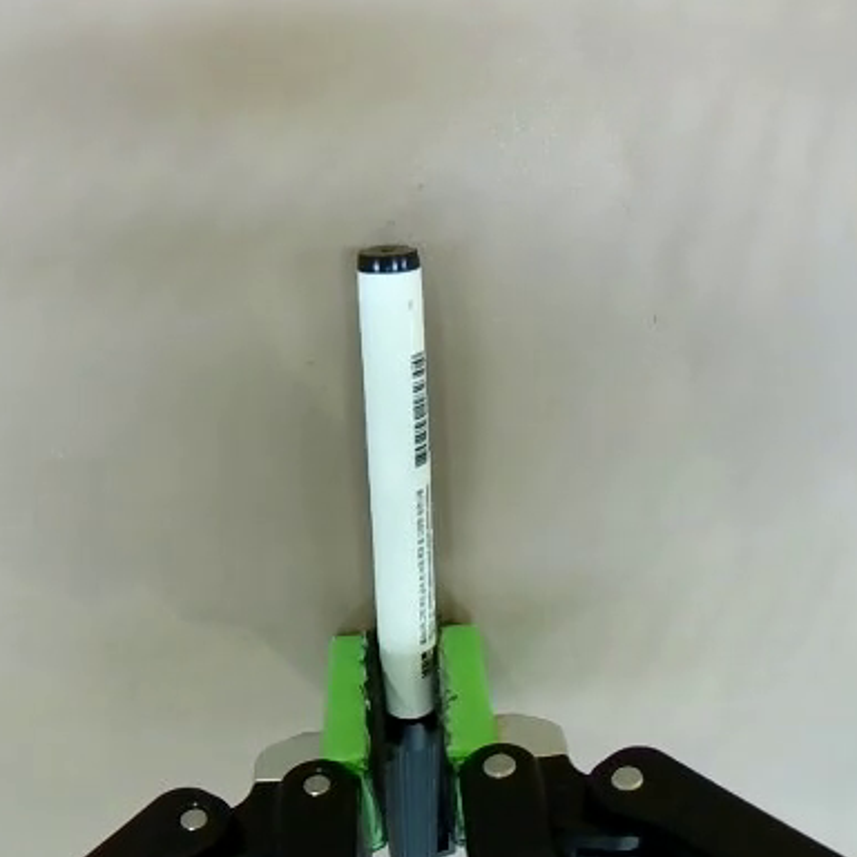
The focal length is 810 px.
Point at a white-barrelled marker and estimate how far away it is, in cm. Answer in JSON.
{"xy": [391, 282], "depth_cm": 12.1}
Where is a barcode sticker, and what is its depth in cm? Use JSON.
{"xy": [416, 364], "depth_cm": 12.7}
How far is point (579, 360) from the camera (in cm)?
13.5
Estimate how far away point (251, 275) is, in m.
0.13
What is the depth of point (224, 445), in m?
0.14
